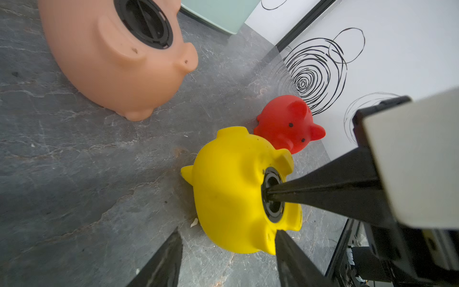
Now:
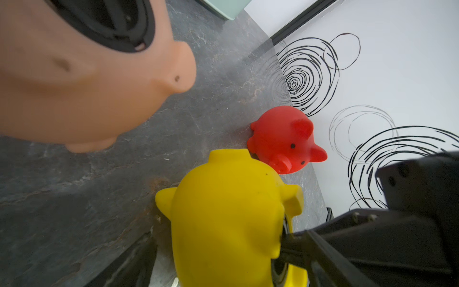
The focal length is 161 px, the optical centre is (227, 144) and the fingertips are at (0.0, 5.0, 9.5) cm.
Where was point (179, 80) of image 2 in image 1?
[187, 62]
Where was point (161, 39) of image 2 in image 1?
[176, 42]
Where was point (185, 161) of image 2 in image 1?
[200, 139]
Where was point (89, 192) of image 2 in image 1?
[137, 149]
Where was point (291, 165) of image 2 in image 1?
[293, 144]
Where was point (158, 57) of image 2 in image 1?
[175, 51]
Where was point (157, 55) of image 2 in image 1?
[175, 51]
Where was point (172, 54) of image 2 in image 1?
[183, 49]
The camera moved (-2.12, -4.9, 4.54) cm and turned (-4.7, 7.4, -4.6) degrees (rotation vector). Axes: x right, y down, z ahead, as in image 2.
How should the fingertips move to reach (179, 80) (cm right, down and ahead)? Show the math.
In image 1: (187, 62)
Lens distortion: small, but non-square pixels can throw off triangulation
Estimated depth: about 8.1 cm
Right of the camera = (x - centre x) * depth / focal length = (179 - 227) * 8.1 / 161 = -2.4 cm
Down from the camera = (y - centre y) * depth / focal length = (80 - 144) * 8.1 / 161 = -3.2 cm
Offset = (right, down, depth) - fingertips = (-2.4, -3.2, 8.1) - (0.0, 5.0, 9.5) = (-2.4, -8.2, -1.4) cm
If I closed now, would that point be between the fingertips? no
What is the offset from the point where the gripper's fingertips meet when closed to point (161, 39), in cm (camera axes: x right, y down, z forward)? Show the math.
In image 1: (176, 42)
Lens distortion: small, but non-square pixels can throw off triangulation
Estimated depth: about 8.3 cm
Right of the camera: about -3.4 cm
Down from the camera: about -5.1 cm
Offset = (right, down, depth) - fingertips = (-3.4, -5.1, 8.3) - (0.0, 5.0, 9.5) = (-3.4, -10.1, -1.2) cm
If I closed now, would that point be between the fingertips? no
